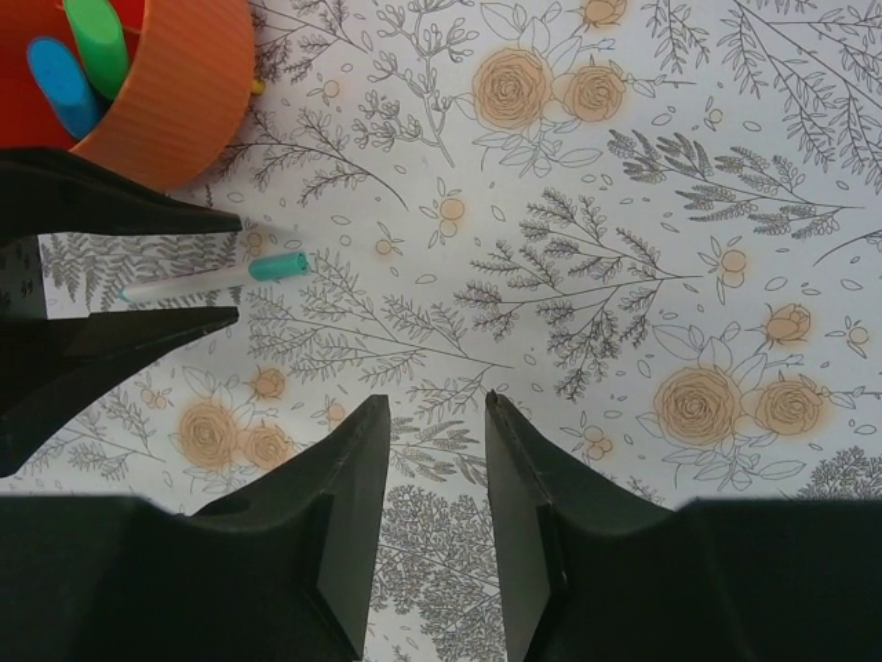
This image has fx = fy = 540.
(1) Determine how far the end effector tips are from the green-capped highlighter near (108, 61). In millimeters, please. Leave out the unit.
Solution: 183
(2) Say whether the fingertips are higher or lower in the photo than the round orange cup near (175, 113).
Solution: lower
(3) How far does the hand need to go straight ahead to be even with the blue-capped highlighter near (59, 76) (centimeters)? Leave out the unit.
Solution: 11.6
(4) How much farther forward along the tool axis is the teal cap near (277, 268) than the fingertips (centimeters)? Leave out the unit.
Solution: 14.1
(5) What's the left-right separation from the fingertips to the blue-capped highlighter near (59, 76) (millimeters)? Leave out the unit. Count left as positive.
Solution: +138
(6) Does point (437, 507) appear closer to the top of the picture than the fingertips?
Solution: no
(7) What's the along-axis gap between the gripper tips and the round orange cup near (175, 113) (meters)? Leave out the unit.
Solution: 0.150
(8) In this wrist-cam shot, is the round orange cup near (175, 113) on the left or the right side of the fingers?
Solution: left
